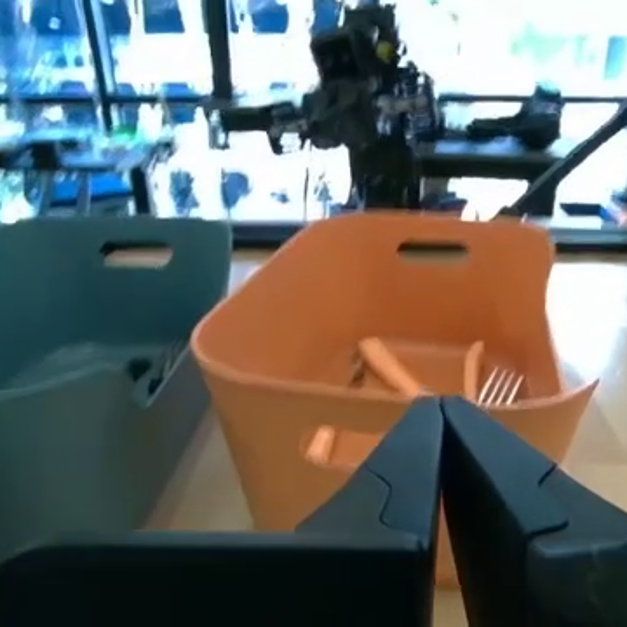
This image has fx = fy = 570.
depth to the metal fork near 500,391: 43.7 cm
the metal fork near 500,391 side relative to gripper (left/right): right
